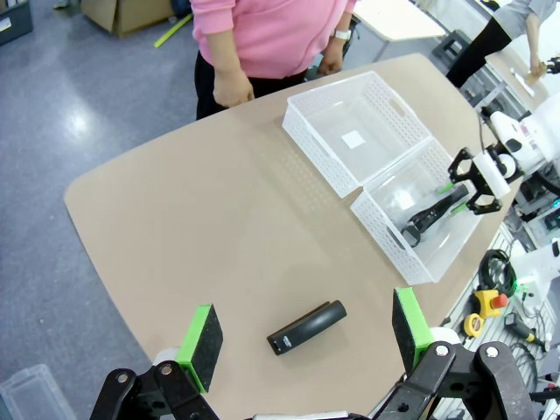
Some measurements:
### Camera distance of the stapler? Reply in plain English.
The image puts the stapler at a depth of 0.437 m.

### From end to end, how long is the stapler? Reply in plain English.
The maximum extent of the stapler is roughly 0.123 m.

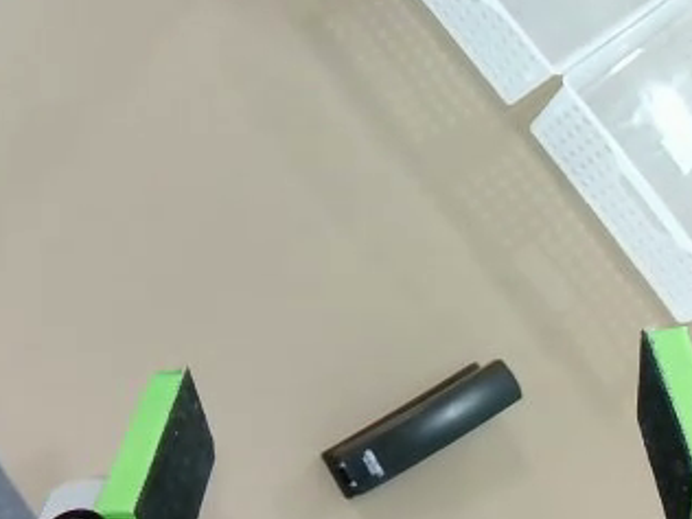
### Camera distance of the stapler? Reply in plain English.
The image puts the stapler at a depth of 0.436 m.

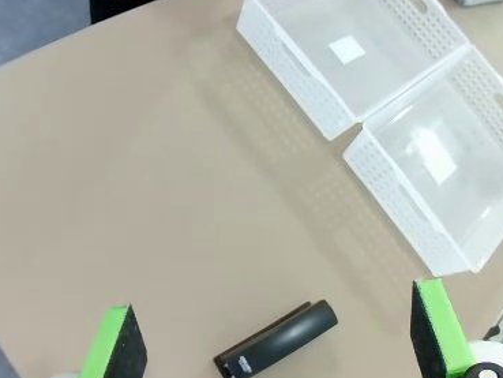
### Camera distance of the stapler? Reply in plain English.
The image puts the stapler at a depth of 0.435 m.

